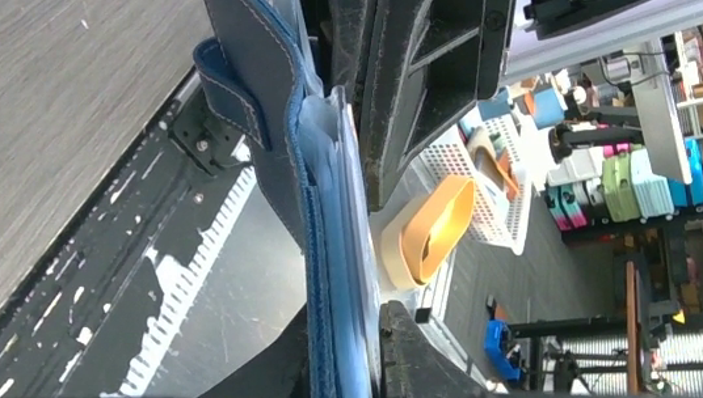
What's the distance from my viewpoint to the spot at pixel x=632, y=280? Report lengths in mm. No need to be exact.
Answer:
Roughly 2895 millimeters from the viewpoint.
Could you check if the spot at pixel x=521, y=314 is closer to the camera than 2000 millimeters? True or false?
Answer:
false
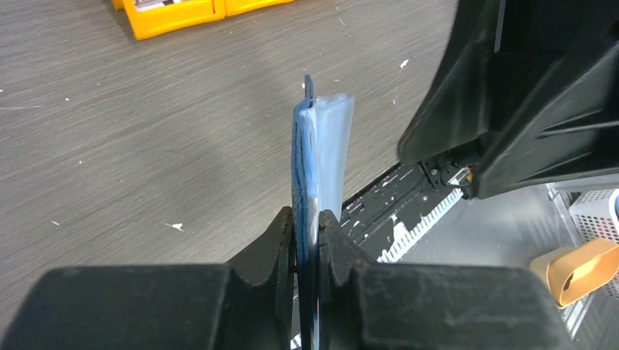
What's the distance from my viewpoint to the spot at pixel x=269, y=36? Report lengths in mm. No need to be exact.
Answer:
Roughly 479 millimeters from the viewpoint.
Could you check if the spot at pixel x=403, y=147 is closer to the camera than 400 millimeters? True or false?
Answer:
true
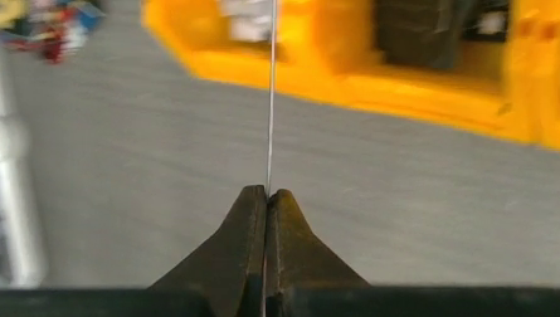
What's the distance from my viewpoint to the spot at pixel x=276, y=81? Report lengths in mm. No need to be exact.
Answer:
Roughly 345 millimeters from the viewpoint.
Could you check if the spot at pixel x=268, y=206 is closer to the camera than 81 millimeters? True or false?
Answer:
false
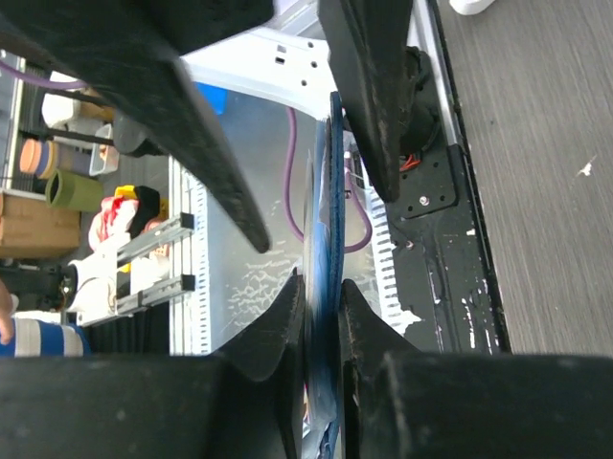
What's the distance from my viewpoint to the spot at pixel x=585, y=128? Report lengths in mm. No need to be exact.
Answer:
Roughly 367 millimeters from the viewpoint.
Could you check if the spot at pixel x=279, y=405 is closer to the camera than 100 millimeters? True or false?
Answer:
true
